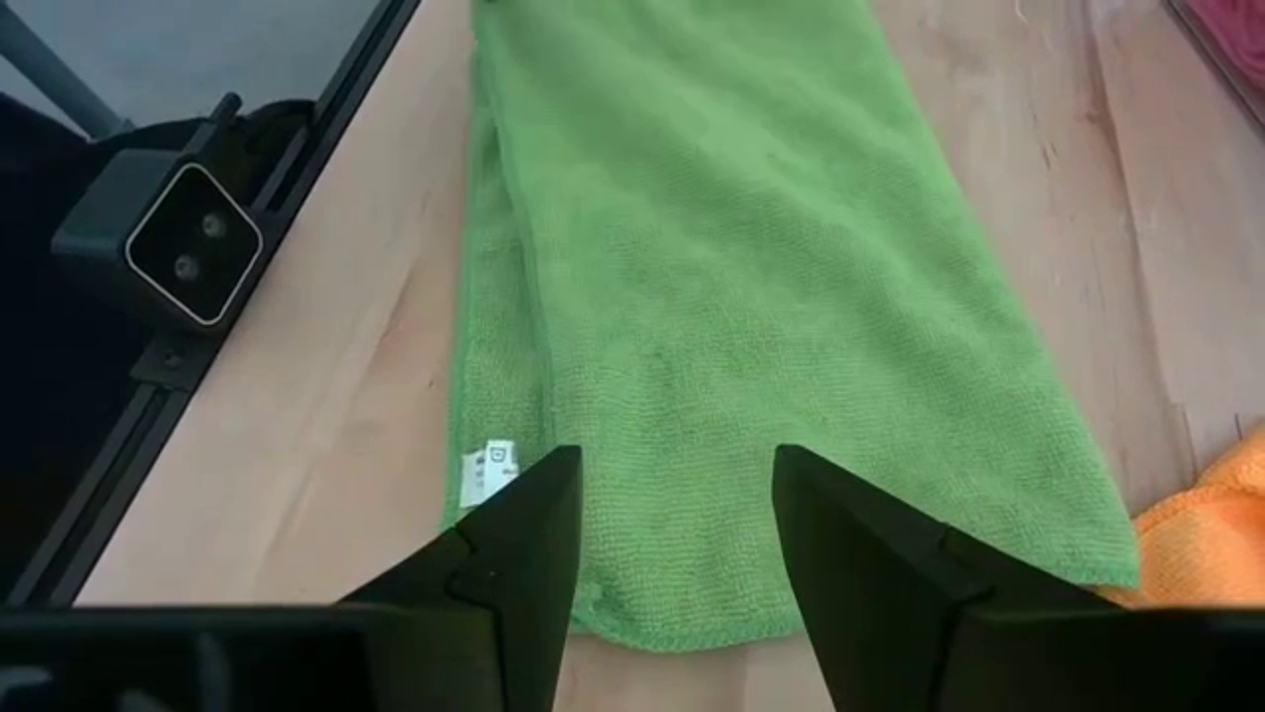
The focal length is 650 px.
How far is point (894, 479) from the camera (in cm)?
20.6
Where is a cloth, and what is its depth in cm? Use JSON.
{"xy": [1200, 531], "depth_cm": 18.8}
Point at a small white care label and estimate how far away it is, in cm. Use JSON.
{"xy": [489, 465], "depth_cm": 20.9}
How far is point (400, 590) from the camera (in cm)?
6.0
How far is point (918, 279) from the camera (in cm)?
23.9
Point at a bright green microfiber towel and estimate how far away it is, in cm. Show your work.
Location: (736, 295)
Edges: (461, 325), (1028, 325)
Size in the image = 1028 - 461 = 567 px
Physical size: about 20.2 cm
Distance = focal length * physical size / size in the image = 650 * 20.2 / 567 = 23.2 cm
